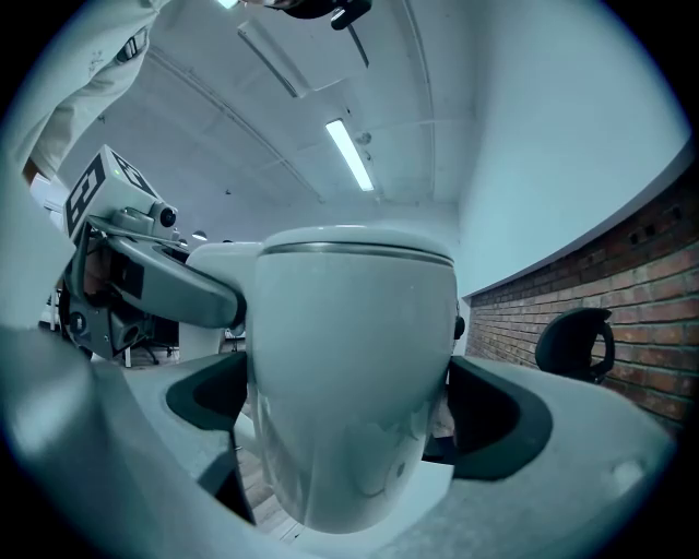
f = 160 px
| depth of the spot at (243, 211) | 155.8 in. |
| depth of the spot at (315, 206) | 145.7 in. |
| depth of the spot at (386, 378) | 3.0 in. |
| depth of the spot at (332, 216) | 135.9 in. |
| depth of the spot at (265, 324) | 3.4 in. |
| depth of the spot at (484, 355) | 50.1 in. |
